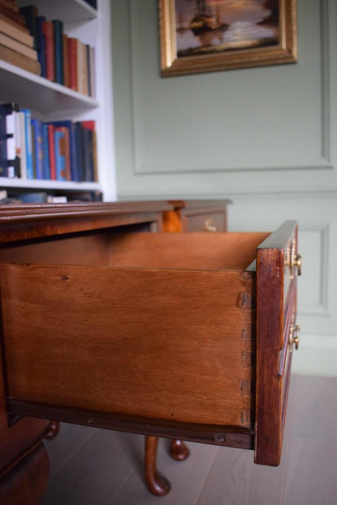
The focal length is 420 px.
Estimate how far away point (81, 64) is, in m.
1.77
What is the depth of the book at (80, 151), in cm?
175.8
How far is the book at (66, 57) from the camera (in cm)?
165.3
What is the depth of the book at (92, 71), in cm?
186.5
